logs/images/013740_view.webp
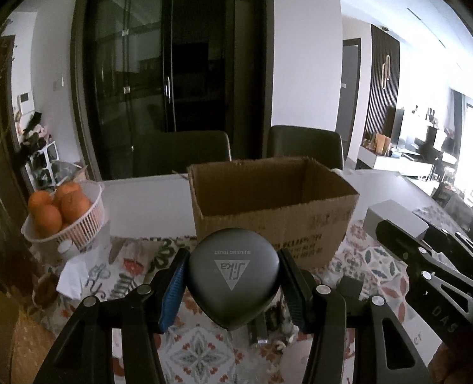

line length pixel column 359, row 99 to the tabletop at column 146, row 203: 3.078m
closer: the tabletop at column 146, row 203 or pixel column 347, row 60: The tabletop at column 146, row 203
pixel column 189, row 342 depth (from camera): 0.199m
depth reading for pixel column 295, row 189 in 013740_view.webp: 0.381m
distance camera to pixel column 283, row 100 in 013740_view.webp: 1.297m
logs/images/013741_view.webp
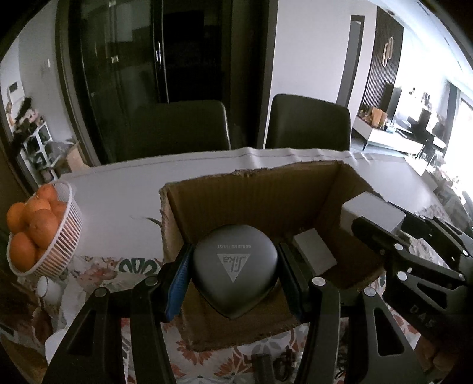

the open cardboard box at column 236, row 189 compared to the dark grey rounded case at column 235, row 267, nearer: The dark grey rounded case
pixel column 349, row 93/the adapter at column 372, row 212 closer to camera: The adapter at column 372, row 212
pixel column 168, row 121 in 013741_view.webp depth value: 0.462m
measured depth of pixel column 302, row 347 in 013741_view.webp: 0.178m
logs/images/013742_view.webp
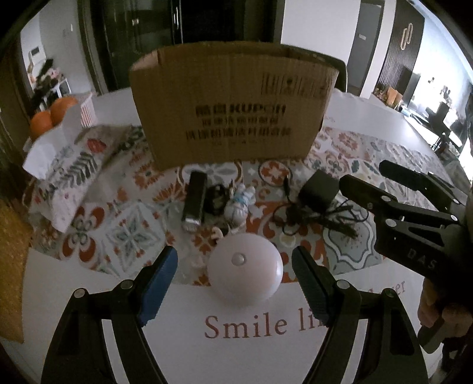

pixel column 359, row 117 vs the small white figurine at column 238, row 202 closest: The small white figurine at column 238, row 202
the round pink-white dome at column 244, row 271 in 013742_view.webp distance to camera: 0.145m
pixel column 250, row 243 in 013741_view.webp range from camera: 0.101m
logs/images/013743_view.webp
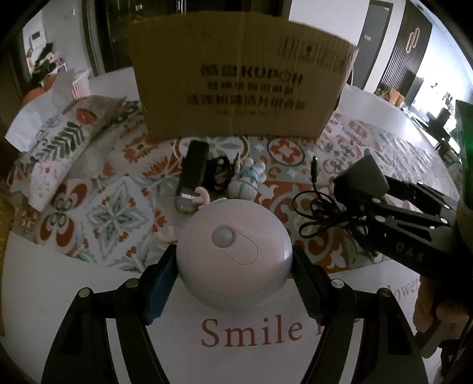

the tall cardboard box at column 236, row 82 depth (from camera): 0.152m
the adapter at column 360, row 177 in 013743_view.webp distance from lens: 0.134m
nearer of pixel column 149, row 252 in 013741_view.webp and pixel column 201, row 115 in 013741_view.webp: Pixel column 149, row 252 in 013741_view.webp
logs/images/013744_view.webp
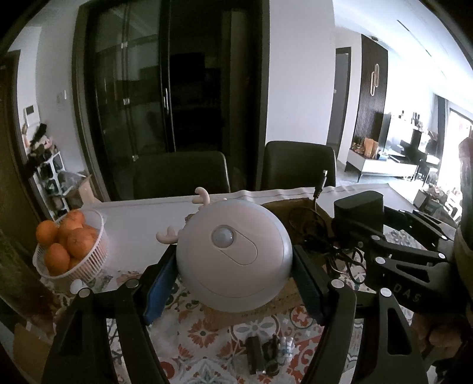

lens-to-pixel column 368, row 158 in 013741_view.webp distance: 0.513m
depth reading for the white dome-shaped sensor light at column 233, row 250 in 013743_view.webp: 0.093m
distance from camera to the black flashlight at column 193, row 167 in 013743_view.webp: 0.154m
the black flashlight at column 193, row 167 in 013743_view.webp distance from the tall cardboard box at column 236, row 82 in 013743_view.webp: 0.096m
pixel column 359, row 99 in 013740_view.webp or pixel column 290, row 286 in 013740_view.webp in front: Pixel column 290, row 286 in 013740_view.webp
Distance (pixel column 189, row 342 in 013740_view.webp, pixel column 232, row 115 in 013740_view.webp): 1.592m
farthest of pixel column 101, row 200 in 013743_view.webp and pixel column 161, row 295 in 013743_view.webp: Pixel column 101, row 200 in 013743_view.webp
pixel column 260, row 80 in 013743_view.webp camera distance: 0.151m
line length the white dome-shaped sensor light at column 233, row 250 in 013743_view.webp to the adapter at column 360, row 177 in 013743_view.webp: 0.130m
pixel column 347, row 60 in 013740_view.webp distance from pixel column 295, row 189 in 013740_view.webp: 3.336m
